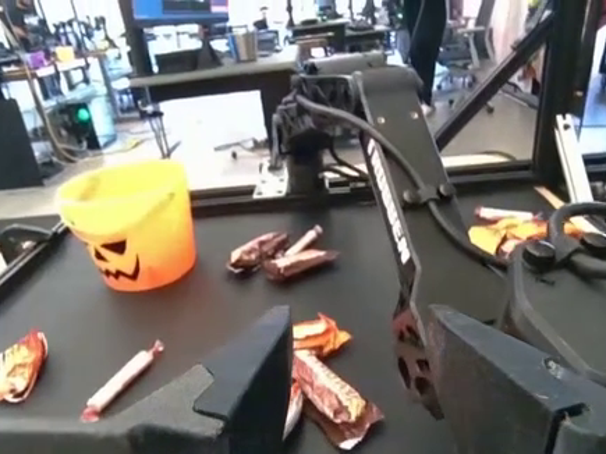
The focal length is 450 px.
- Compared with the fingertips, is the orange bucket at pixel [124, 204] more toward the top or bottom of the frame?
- Top.
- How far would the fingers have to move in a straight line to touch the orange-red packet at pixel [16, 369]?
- 39.8 centimetres.
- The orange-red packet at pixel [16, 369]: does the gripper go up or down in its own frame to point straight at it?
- Down.
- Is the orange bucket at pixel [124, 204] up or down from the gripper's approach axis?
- Down.
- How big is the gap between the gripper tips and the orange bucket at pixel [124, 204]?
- 41.1 centimetres.
